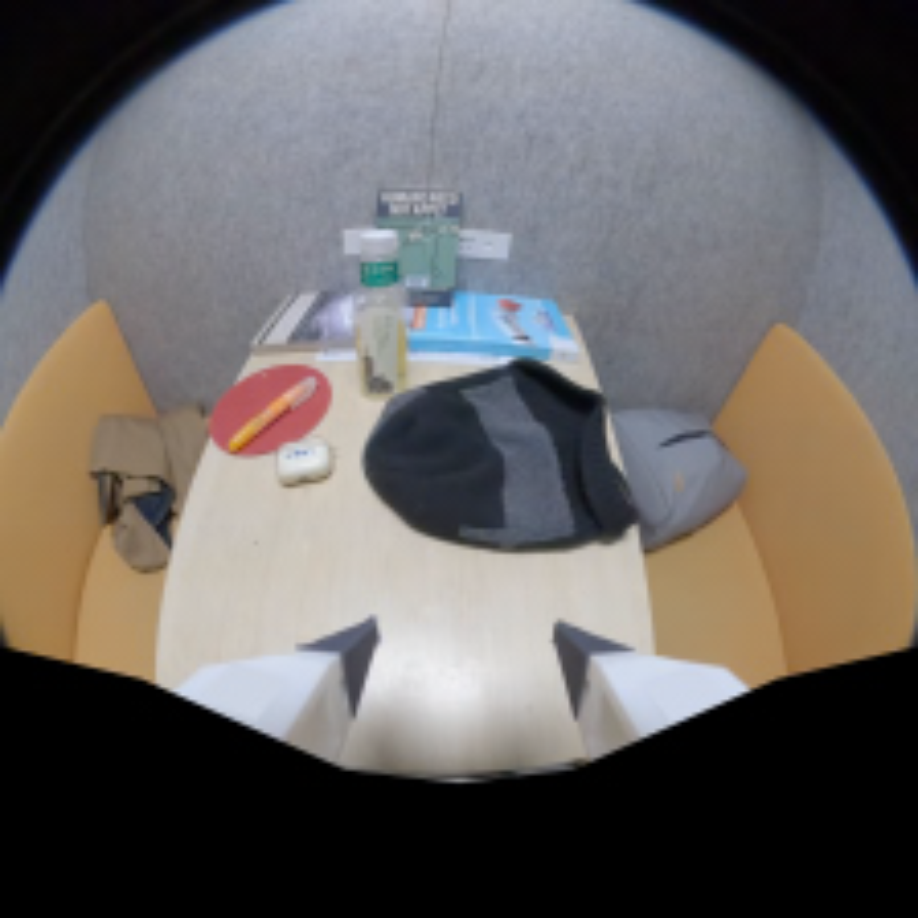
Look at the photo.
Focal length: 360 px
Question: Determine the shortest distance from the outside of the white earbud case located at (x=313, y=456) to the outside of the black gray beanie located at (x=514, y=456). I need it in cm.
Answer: 4 cm

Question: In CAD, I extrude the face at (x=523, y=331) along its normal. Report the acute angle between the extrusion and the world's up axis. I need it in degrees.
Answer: 2°

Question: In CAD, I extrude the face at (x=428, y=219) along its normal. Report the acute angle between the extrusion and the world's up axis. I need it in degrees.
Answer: 75°

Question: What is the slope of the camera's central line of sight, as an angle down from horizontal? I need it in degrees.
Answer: 48°

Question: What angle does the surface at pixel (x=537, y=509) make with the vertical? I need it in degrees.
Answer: 82°

